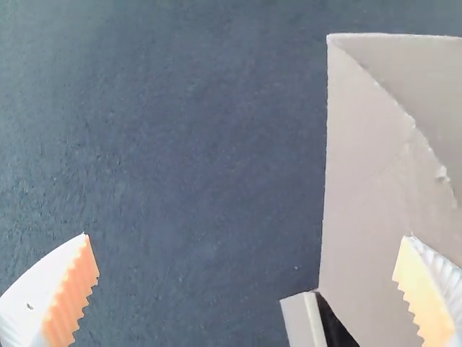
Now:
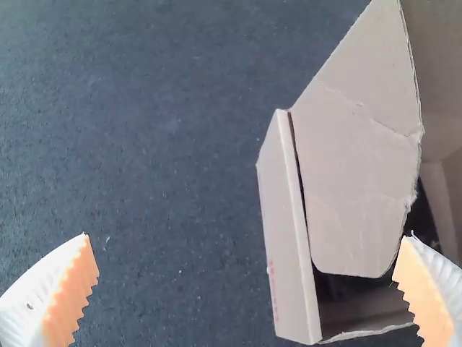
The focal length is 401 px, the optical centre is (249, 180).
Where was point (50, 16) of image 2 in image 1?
[67, 98]
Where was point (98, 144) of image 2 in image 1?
[132, 267]
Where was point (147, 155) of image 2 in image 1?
[185, 282]
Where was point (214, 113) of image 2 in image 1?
[254, 238]
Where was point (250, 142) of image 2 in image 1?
[289, 270]
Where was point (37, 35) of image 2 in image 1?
[54, 121]
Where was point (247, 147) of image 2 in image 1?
[287, 276]
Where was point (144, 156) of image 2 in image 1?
[182, 284]
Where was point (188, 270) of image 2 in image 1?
out of view
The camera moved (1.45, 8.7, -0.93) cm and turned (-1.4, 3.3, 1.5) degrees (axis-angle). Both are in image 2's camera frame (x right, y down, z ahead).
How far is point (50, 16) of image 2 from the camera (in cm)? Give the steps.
In image 1: (67, 98)
Lens distortion: too large to triangulate
Estimated depth ≈ 32.0 cm
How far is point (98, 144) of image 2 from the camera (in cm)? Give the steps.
In image 1: (132, 267)
Lens distortion: too large to triangulate
Estimated depth ≈ 28.3 cm
